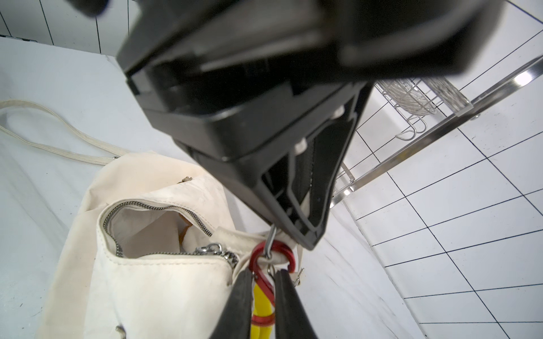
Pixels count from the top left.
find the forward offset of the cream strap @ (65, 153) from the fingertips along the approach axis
20.5 cm
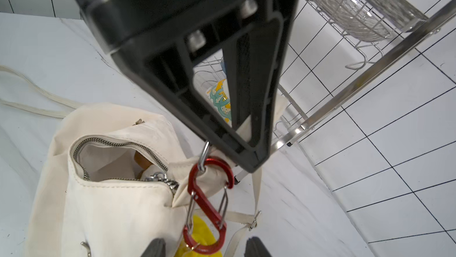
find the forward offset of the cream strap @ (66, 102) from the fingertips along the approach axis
29.1 cm
